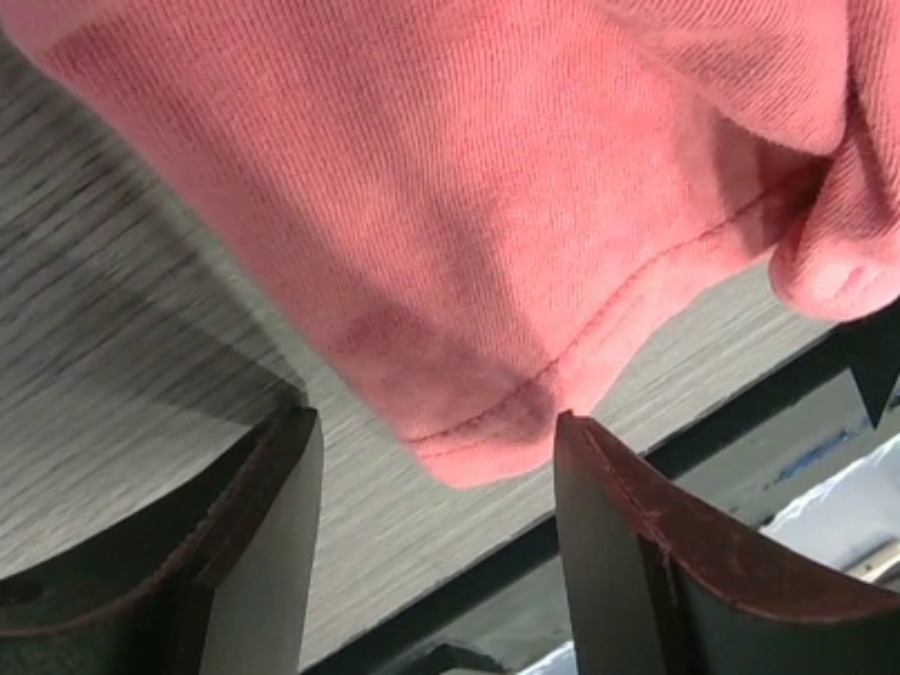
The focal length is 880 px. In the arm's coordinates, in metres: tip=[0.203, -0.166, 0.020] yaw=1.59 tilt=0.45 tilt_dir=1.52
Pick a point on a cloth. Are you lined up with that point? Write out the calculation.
Cloth: at (499, 54)
Spot straight below the gripper: (433, 423)
Gap right in the image: about 0.010 m
Gap up in the image: about 0.068 m
Image right, in the arm's axes = (cos(yaw), sin(yaw)) = (cos(1.59), sin(1.59)) = (-0.019, 1.000)
Image up, in the arm's axes = (-sin(yaw), cos(yaw)) = (-1.000, -0.019)
Move = gap right * image right + gap up * image up = 0.010 * (-0.019, 1.000) + 0.068 * (-1.000, -0.019) = (-0.068, 0.009) m
Goal = tip + move = (0.203, -0.166) + (-0.068, 0.009) = (0.135, -0.157) m
Length of the move = sqrt((-0.068)^2 + 0.009^2) = 0.069 m
Lined up (within 0.02 m)? 0.069 >= 0.02, so no
